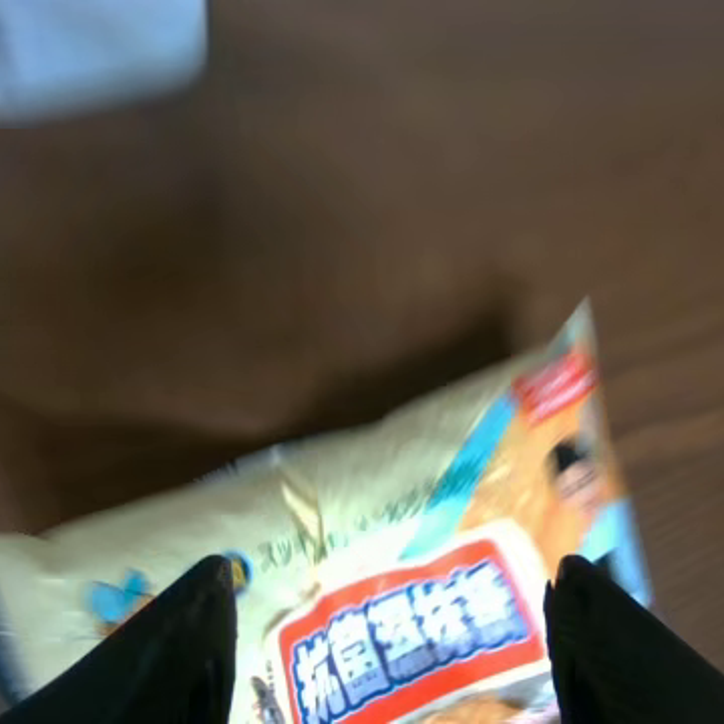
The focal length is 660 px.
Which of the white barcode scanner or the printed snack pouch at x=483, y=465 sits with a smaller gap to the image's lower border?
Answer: the printed snack pouch
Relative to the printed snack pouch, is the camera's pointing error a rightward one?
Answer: no
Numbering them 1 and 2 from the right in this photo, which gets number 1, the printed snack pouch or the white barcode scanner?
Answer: the printed snack pouch
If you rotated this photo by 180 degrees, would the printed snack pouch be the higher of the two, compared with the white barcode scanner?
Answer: yes
